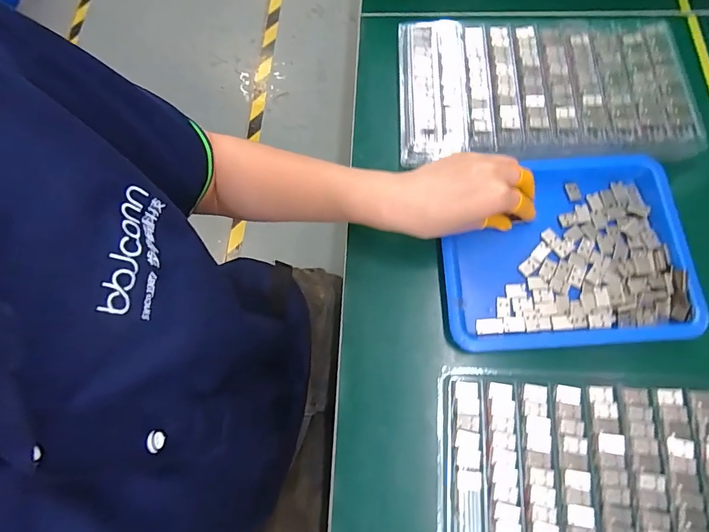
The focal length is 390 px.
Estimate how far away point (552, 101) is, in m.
0.394
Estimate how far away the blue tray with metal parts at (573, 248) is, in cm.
35.4
